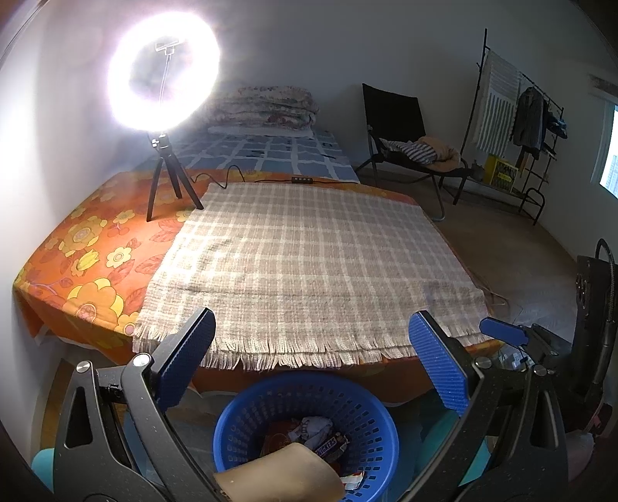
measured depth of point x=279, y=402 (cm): 35.7
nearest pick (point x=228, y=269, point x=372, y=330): point x=372, y=330
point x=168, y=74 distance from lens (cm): 31.9
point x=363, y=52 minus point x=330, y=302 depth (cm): 106.1
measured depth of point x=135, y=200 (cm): 54.0
